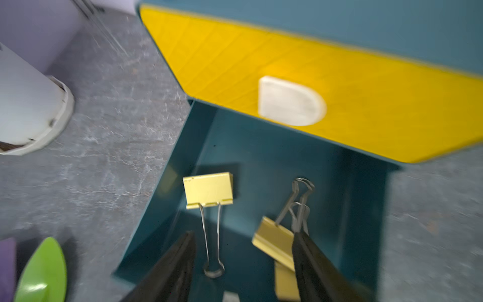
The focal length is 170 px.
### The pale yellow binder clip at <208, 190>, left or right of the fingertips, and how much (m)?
Left 0.038 m.

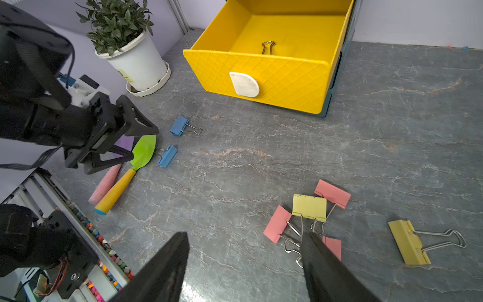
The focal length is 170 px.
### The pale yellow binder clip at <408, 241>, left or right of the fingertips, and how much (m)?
Right 0.223 m.

